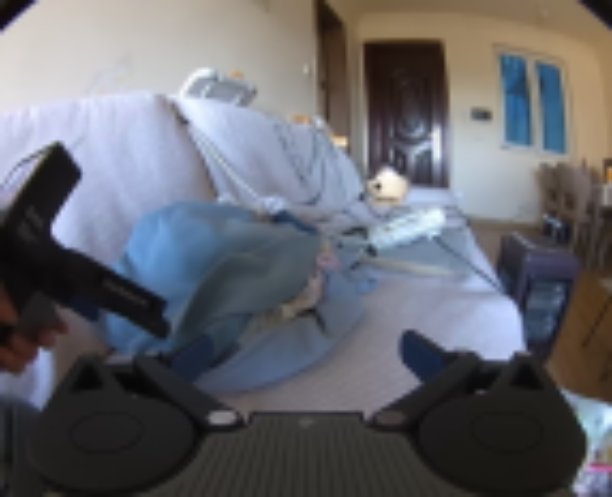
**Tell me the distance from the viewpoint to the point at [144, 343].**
about 345 millimeters

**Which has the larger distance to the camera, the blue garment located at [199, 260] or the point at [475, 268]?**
the point at [475, 268]

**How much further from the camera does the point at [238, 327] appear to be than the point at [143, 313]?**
about 150 millimeters

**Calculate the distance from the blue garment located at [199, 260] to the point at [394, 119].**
about 3413 millimeters

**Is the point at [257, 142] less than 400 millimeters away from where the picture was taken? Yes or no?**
no

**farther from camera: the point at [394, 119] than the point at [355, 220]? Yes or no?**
yes

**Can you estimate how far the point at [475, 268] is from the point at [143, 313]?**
about 617 millimeters

